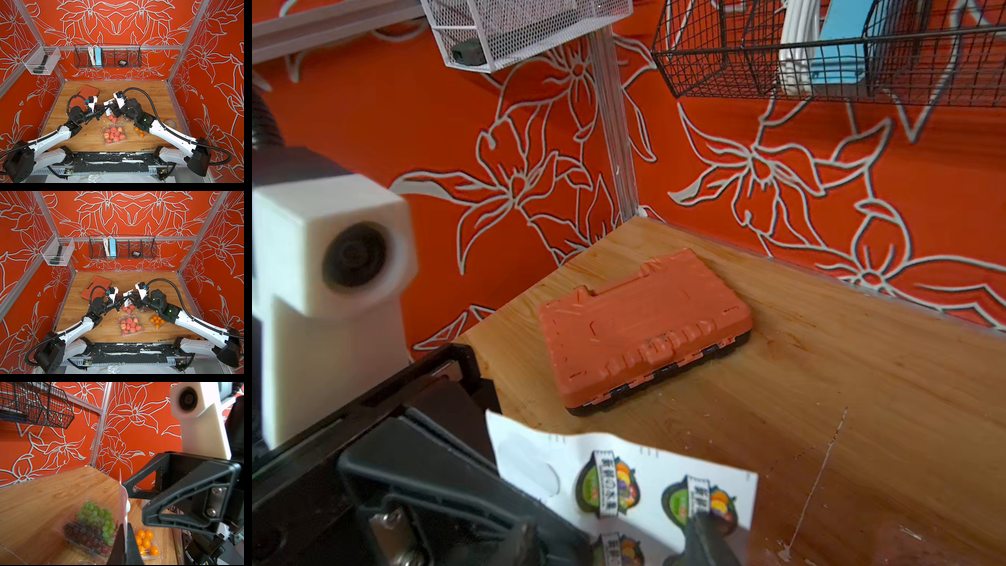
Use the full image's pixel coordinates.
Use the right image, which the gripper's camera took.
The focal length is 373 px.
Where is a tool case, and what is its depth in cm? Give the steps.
Location: (641, 332)
Endpoints: (551, 365), (727, 285)
Size in the image = √((727 − 551)² + (365 − 285)²) = 193 px
Real size ≈ 26.4 cm
Depth = focal length × real size ÷ size in the image = 373 × 26.4 ÷ 193 = 51.0 cm
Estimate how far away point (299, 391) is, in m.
0.128
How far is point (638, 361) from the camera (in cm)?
46.0
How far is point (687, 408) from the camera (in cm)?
46.5
